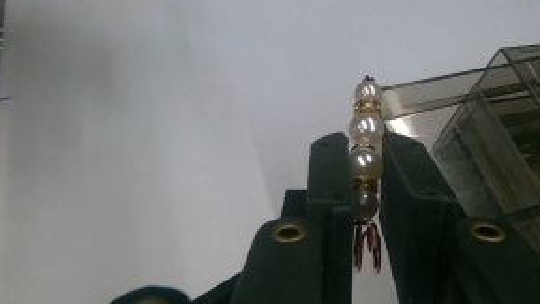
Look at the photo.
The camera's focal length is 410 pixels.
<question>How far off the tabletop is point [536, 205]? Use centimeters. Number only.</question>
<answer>7.9</answer>
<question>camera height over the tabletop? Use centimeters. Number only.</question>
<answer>24.0</answer>
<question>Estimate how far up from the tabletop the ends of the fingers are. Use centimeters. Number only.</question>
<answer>14.5</answer>
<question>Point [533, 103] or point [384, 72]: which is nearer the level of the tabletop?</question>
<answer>point [384, 72]</answer>
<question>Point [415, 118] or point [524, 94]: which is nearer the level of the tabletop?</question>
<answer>point [415, 118]</answer>
